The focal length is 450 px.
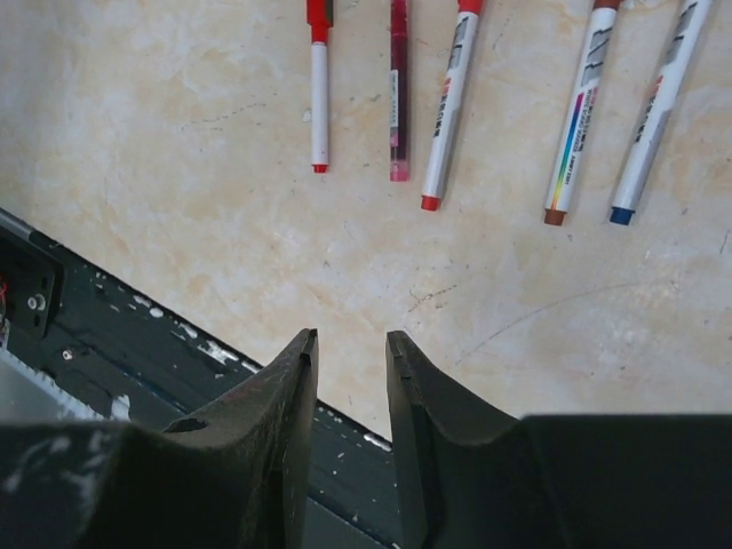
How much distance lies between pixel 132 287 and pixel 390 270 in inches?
8.26

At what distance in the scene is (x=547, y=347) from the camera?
0.238m

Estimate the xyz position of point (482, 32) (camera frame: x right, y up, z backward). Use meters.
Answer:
(0.060, 0.126, -0.229)

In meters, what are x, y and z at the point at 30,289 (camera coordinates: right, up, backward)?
(-0.280, -0.010, -0.370)

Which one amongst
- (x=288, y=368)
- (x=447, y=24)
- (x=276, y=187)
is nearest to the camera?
(x=288, y=368)

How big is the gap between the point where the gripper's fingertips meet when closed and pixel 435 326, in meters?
0.119

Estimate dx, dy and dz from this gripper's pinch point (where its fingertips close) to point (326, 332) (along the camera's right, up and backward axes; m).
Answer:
(-0.021, -0.014, -0.136)

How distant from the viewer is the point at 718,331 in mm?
209

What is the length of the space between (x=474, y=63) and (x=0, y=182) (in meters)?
0.400

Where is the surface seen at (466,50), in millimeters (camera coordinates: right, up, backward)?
(50, 114, -224)

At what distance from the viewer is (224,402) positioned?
0.090 m

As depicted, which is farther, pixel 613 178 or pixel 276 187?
pixel 276 187

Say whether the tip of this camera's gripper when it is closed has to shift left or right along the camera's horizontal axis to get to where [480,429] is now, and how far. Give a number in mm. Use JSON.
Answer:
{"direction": "right", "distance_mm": 22}

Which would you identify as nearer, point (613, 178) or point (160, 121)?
point (613, 178)

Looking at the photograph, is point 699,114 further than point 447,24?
No

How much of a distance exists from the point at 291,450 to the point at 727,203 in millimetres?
223

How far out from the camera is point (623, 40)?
0.681ft

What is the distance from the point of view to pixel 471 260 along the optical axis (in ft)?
0.808

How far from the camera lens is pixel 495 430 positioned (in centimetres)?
7.2

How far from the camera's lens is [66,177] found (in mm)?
351

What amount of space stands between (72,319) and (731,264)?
17.44 inches

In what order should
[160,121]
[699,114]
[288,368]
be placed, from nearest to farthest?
[288,368]
[699,114]
[160,121]

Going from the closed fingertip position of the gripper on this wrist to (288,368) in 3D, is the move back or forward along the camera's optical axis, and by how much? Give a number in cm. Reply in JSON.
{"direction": "back", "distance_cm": 4.0}

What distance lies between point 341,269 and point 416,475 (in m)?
0.198

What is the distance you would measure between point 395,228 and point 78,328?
28.2 cm

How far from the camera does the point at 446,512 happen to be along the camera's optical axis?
0.201ft

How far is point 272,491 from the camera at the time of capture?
72 mm
